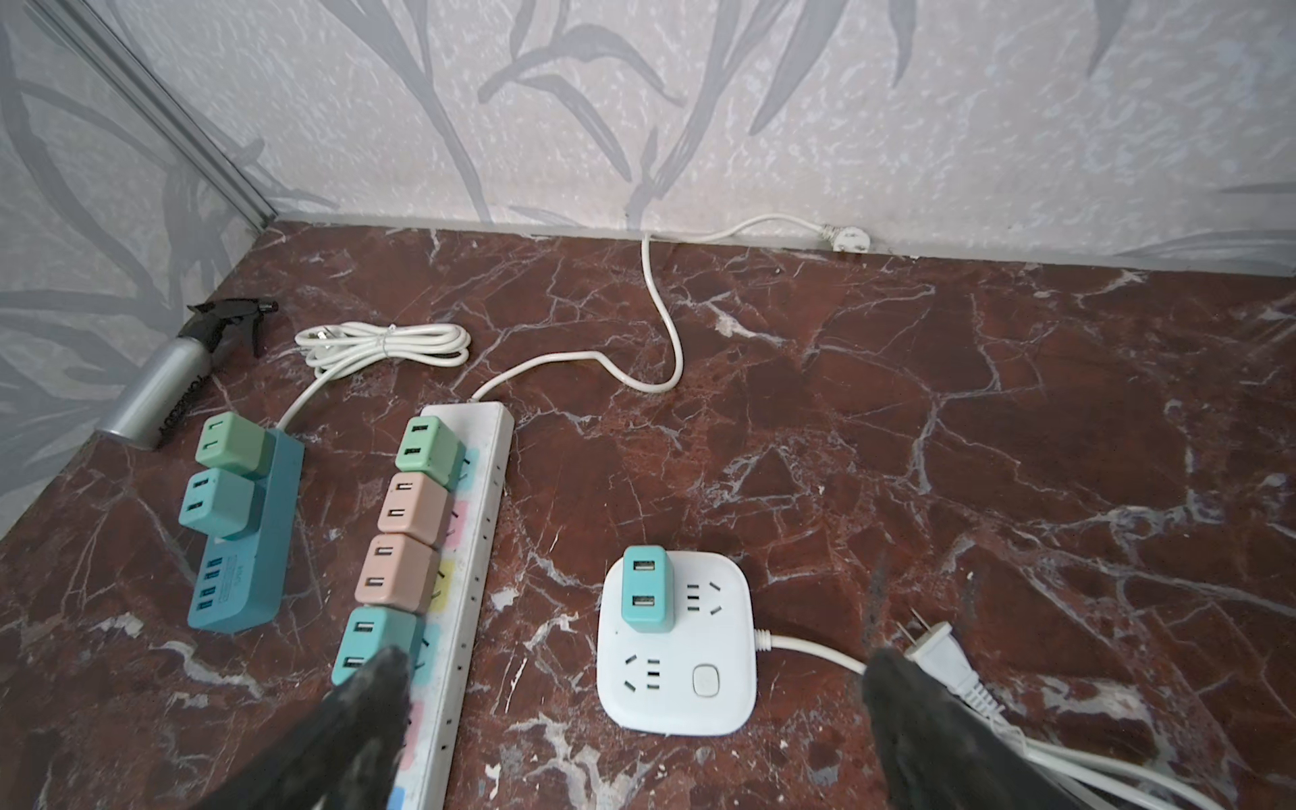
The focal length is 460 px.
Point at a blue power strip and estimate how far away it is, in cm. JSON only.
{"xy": [274, 534], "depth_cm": 39.0}
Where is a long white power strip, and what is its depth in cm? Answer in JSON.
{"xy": [483, 505], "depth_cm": 35.5}
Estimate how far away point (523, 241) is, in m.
0.548
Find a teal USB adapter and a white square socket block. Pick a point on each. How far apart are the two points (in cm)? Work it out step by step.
Teal USB adapter: pixel (647, 588), depth: about 26.2 cm
White square socket block: pixel (672, 707), depth: about 27.1 cm
Gap in the image plane: about 7.1 cm
Depth gap = 27.1 - 26.2 = 0.9 cm
Total distance = sqrt(gap in the image plane^2 + depth gap^2) = sqrt(7.1^2 + 0.9^2) = 7.2 cm
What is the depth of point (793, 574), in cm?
32.2
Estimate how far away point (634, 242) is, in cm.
51.5
